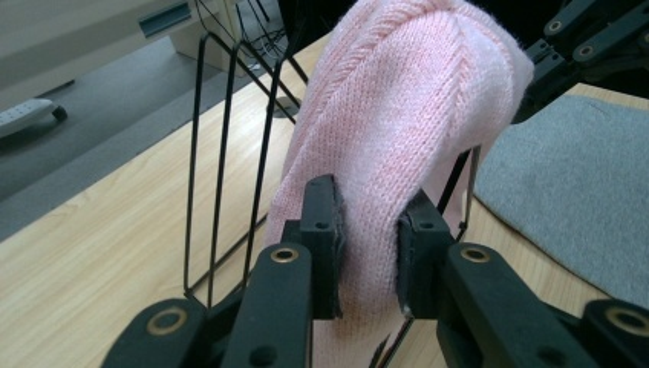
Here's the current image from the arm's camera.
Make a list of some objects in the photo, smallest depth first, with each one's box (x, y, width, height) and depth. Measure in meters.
gray cloth: [476, 97, 173, 211], 0.318 m
white office chair base: [0, 98, 67, 40], 1.363 m

